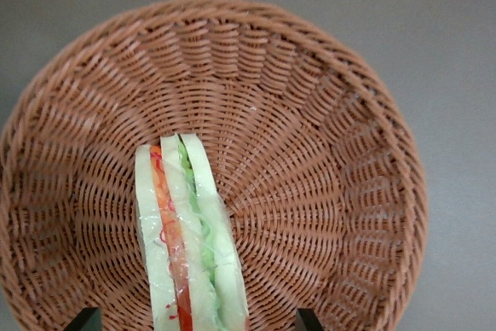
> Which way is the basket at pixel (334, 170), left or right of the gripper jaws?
That's right.
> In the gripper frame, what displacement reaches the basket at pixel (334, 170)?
The fingertips will meet the basket at pixel (334, 170) after a gripper-frame move of 9.8 cm to the right, 6.5 cm up and 10.6 cm forward.
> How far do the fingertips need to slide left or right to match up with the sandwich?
0.6 cm to the left to line up with the sandwich.
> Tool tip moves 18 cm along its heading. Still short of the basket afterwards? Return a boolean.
False
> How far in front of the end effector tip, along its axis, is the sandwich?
Looks like 1.9 cm.
